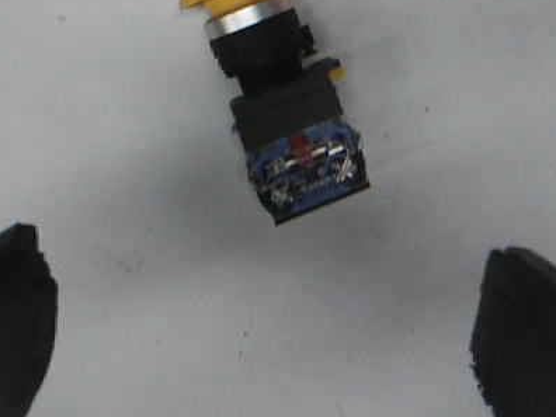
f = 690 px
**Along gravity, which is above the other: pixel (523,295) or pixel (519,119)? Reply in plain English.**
It's pixel (523,295).

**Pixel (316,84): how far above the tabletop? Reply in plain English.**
It's 0.027 m up.

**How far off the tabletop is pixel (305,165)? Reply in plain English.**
Its height is 0.027 m.

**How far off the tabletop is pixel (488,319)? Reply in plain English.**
Its height is 0.130 m.

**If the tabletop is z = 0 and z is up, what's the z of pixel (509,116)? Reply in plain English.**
Its height is 0.000 m.

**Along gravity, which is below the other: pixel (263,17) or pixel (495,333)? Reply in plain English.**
It's pixel (263,17).

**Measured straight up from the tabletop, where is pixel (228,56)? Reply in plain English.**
Its height is 0.024 m.

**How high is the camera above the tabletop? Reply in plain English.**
It's 0.237 m up.

